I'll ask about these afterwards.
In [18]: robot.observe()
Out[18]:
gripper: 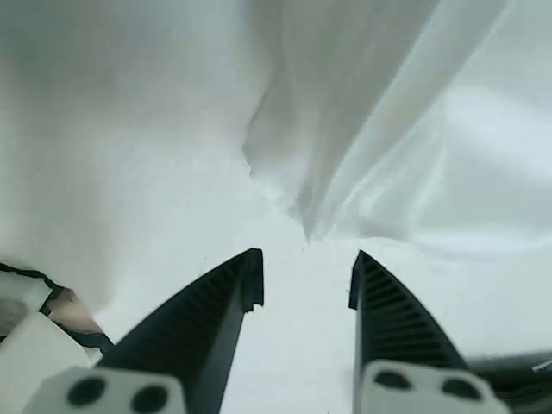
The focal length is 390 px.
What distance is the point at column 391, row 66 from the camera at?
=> approx. 5.4 inches
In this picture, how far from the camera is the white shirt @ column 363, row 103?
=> approx. 5.7 inches
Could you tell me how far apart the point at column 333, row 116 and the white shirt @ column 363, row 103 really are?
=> approx. 0.5 inches
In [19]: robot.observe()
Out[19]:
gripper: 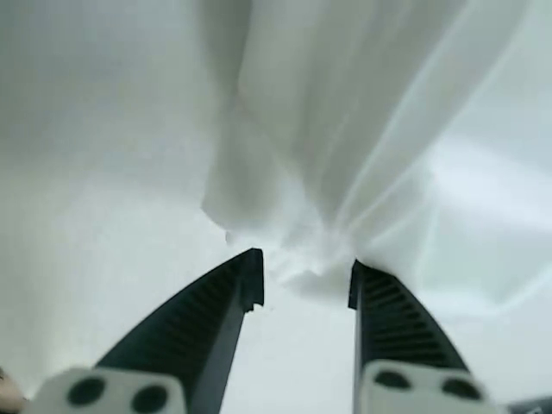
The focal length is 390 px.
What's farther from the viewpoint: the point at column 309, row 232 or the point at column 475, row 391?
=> the point at column 309, row 232
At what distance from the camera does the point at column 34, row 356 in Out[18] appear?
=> approx. 7.8 inches
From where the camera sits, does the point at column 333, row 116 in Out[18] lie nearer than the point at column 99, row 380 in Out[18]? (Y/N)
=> N
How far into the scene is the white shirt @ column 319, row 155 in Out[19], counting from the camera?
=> approx. 5.2 inches
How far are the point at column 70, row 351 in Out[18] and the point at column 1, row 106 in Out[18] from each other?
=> approx. 5.0 inches
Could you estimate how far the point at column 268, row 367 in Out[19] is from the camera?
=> approx. 6.9 inches
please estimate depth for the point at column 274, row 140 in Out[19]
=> approx. 5.1 inches
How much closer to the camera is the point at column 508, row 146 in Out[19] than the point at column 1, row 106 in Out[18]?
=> 1.2 inches
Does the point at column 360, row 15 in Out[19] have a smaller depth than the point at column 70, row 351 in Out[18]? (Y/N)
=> Y
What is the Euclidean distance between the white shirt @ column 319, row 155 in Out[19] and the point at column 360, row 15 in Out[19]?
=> approx. 1.7 inches
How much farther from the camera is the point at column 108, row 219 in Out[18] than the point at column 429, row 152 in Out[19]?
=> 2.2 inches
